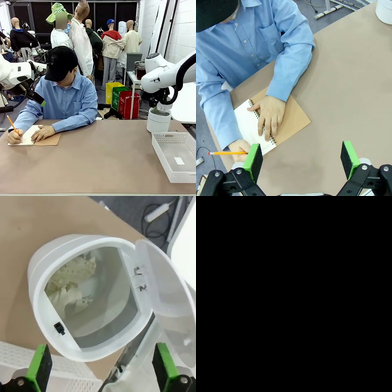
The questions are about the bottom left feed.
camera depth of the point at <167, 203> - 52 inches
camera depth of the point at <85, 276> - 11 inches
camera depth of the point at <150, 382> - 53 inches
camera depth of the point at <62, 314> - 12 inches
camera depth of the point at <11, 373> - 12 inches
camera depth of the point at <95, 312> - 12 inches
